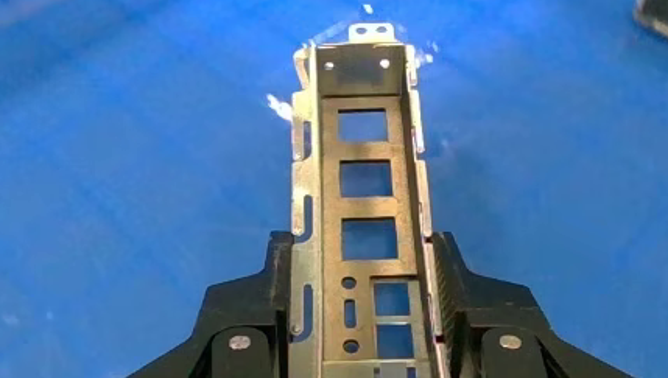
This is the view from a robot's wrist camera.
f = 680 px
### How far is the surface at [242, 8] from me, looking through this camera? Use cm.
26.2 centimetres

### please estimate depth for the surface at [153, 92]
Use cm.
23.4 centimetres

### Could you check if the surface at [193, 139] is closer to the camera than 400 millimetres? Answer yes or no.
yes

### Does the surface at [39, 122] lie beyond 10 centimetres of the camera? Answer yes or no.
yes

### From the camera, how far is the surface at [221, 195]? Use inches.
8.1 inches

